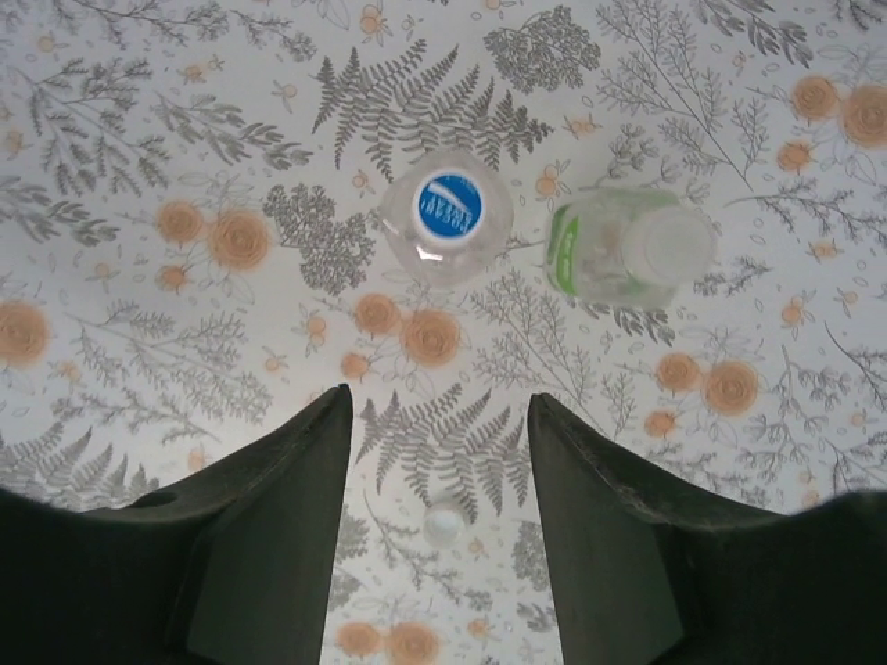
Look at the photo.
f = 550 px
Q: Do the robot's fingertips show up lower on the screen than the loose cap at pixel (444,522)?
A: No.
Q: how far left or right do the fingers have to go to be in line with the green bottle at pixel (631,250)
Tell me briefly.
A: Maybe 7.6 centimetres to the right.
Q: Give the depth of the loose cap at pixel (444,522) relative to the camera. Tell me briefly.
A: Close to 39.0 centimetres.
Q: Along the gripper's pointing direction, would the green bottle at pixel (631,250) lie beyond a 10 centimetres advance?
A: No.
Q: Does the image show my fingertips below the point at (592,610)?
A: No.
